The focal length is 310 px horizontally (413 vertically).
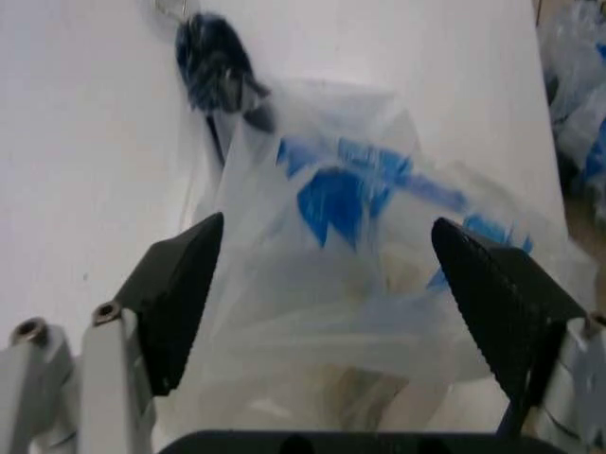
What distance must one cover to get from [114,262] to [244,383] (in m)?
0.118

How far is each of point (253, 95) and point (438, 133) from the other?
25.3 centimetres

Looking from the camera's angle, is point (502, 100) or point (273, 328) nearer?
point (273, 328)

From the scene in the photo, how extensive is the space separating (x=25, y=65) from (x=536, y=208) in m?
0.659

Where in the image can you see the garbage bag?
(360, 284)

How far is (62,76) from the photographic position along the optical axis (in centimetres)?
18.6

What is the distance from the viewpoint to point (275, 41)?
0.841 feet

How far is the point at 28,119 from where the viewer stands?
0.590ft

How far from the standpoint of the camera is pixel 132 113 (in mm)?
206

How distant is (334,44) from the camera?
0.287 m

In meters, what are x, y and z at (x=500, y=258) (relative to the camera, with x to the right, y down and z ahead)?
(0.064, 0.007, 0.098)

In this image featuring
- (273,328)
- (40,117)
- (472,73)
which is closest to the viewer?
(40,117)

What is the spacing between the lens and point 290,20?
26.3cm

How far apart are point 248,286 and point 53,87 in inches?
6.13

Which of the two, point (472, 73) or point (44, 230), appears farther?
point (472, 73)

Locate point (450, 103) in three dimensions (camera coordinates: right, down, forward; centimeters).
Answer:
(18.6, -11.8, 38.3)

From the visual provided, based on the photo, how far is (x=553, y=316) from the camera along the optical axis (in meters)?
0.078

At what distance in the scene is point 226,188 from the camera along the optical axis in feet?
0.766
